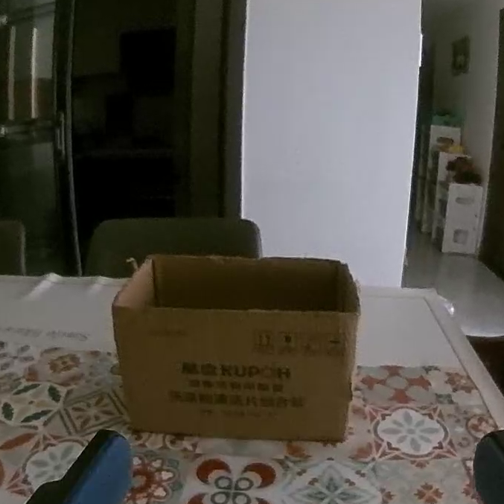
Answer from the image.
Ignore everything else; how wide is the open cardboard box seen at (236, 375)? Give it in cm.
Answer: approximately 22.7 centimeters
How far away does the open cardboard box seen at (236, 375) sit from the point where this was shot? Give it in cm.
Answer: approximately 42.6 centimeters
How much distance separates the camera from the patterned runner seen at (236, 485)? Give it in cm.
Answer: approximately 40.1 centimeters
